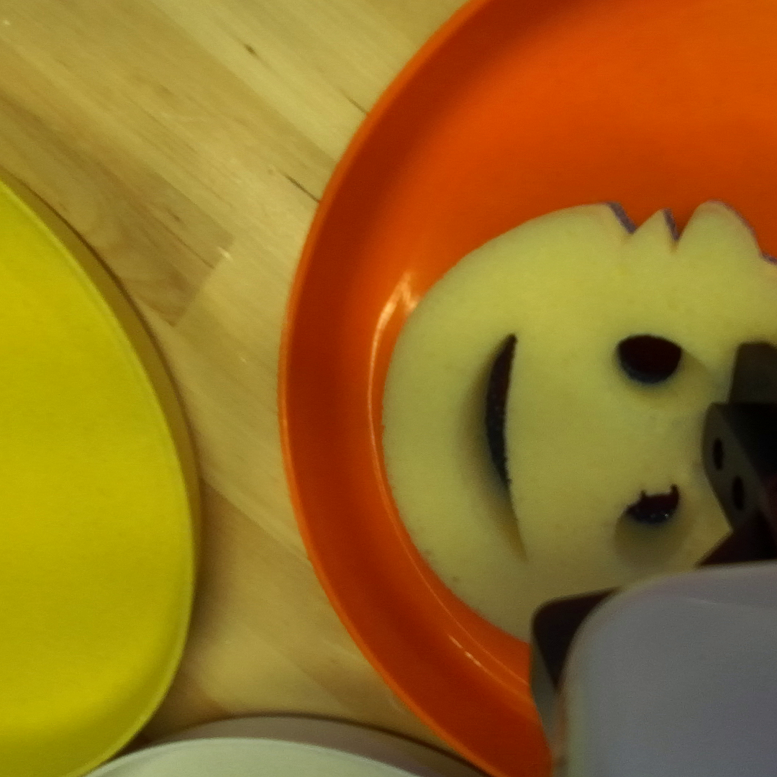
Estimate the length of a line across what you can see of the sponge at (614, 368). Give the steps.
Actual size: about 10.5 cm
Opposite edges: (435, 572), (744, 223)
Size in the image = sqrt((744 - 435)^2 + (572 - 223)^2) = 466 px
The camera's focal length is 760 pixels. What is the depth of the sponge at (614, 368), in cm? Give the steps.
Distance = focal length * actual size / size in the image = 760 * 10.5 / 466 = 17.1 cm
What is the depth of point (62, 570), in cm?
26.0
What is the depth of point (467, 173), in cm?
19.1
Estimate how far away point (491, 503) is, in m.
0.181
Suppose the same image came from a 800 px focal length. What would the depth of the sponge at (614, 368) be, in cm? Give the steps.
Distance = focal length * actual size / size in the image = 800 * 10.5 / 466 = 18.0 cm
